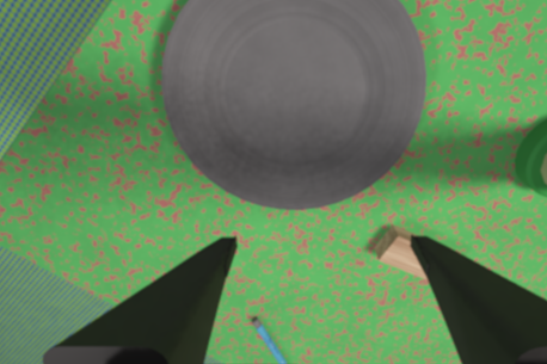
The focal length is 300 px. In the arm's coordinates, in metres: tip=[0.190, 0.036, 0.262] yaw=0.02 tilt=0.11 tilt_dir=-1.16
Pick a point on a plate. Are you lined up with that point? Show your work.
Plate: pixel (294, 79)
Where the gripper would land: (303, 97)
Offset right in the image: about -0.008 m
Offset up in the image: about 0.017 m
Image right, in the arm's axes = (cos(yaw), sin(yaw)) = (cos(0.02), sin(0.02)) = (1.000, 0.020)
Image up, in the arm's axes = (-sin(yaw), cos(yaw)) = (-0.020, 1.000)
Move = offset right * image right + offset up * image up = -0.008 * (1.000, 0.020) + 0.017 * (-0.020, 1.000) = (-0.008, 0.017) m
New position = tip + move = (0.190, 0.036) + (-0.008, 0.017) = (0.182, 0.053) m
Distance to move = sqrt((-0.008)^2 + 0.017^2) = 0.019 m
Lined up (within 0.02 m)? 0.019 < 0.02, so yes
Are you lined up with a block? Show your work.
Block: pixel (398, 251)
Where the gripper would land: (303, 97)
Offset right in the image: about 0.103 m
Offset up in the image: about -0.173 m
Image right, in the arm's axes = (cos(yaw), sin(yaw)) = (cos(0.02), sin(0.02)) = (1.000, 0.020)
Image up, in the arm's axes = (-sin(yaw), cos(yaw)) = (-0.020, 1.000)
Move = offset right * image right + offset up * image up = 0.103 * (1.000, 0.020) + (-0.173) * (-0.020, 1.000) = (0.106, -0.171) m
New position = tip + move = (0.190, 0.036) + (0.106, -0.171) = (0.296, -0.135) m
Distance to move = sqrt(0.106^2 + (-0.171)^2) = 0.201 m
Lined up (within 0.02 m)? 0.201 >= 0.02, so no
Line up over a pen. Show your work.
Pen: pixel (269, 340)
Where the gripper would land: (303, 97)
Offset right in the image: about -0.053 m
Offset up in the image: about -0.335 m
Image right, in the arm's axes = (cos(yaw), sin(yaw)) = (cos(0.02), sin(0.02)) = (1.000, 0.020)
Image up, in the arm's axes = (-sin(yaw), cos(yaw)) = (-0.020, 1.000)
Move = offset right * image right + offset up * image up = -0.053 * (1.000, 0.020) + (-0.335) * (-0.020, 1.000) = (-0.046, -0.336) m
New position = tip + move = (0.190, 0.036) + (-0.046, -0.336) = (0.144, -0.300) m
Distance to move = sqrt((-0.046)^2 + (-0.336)^2) = 0.339 m
Lined up already (within 0.02 m)? 0.339 >= 0.02, so no
